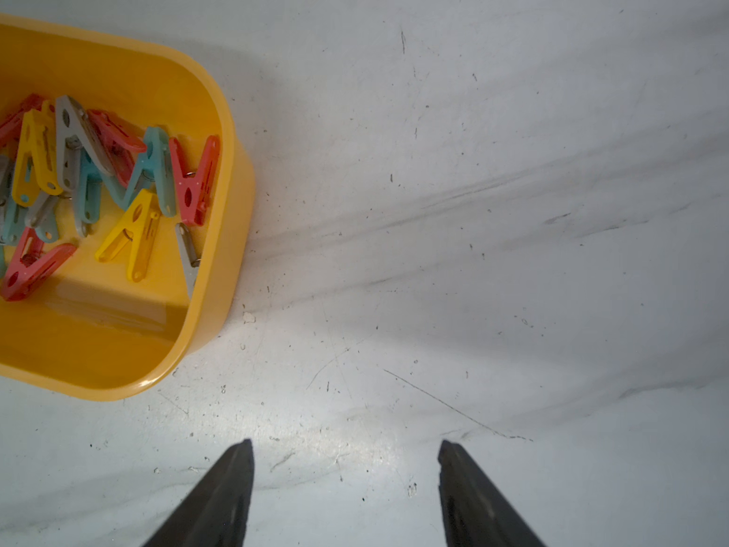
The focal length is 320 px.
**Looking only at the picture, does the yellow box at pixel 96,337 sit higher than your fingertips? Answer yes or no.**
yes

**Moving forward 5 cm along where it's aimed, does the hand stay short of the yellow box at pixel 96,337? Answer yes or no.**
yes

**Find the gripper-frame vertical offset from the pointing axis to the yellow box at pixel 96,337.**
1.4 in down

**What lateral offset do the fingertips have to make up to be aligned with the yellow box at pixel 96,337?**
6.6 in left

